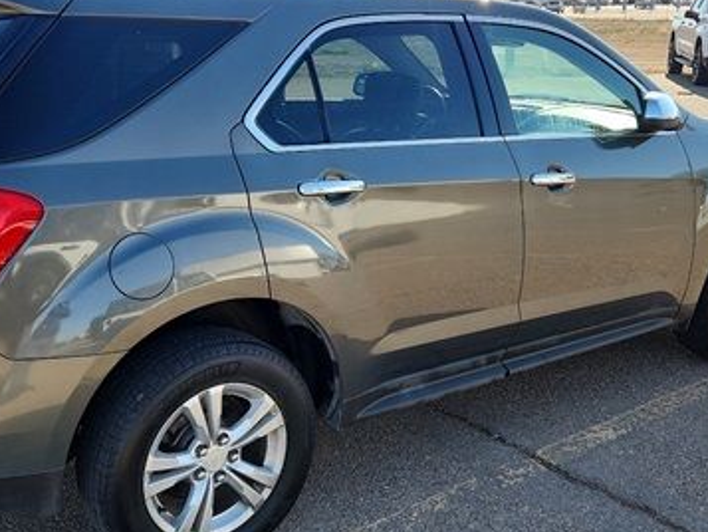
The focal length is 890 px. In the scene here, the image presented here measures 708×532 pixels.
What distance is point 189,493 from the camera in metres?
2.74

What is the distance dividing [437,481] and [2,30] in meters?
2.19

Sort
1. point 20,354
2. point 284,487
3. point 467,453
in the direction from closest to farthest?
1. point 20,354
2. point 284,487
3. point 467,453

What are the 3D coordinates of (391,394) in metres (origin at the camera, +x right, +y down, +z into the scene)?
(0.13, 0.46, 3.24)

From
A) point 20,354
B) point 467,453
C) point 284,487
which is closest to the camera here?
point 20,354

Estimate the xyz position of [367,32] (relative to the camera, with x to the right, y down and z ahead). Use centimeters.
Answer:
(5, -83, 314)

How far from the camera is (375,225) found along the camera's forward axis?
9.71 feet

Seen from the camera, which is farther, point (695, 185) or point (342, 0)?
point (695, 185)

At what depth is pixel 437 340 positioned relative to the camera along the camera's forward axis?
10.9 feet

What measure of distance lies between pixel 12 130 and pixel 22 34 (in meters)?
0.31

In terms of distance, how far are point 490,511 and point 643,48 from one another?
31264 mm

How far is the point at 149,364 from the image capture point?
2.56 metres

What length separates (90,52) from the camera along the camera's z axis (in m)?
2.50

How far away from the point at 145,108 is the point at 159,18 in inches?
11.9

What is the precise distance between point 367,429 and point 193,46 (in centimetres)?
184

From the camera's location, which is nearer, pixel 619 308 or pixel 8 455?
pixel 8 455

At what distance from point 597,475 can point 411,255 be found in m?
1.18

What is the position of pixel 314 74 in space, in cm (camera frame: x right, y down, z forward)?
(-13, -64, 294)

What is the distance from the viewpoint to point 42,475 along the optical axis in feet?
8.01

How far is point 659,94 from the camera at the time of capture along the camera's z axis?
13.2ft

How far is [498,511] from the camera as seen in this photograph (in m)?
3.20

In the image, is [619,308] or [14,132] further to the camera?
[619,308]

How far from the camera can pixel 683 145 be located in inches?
161
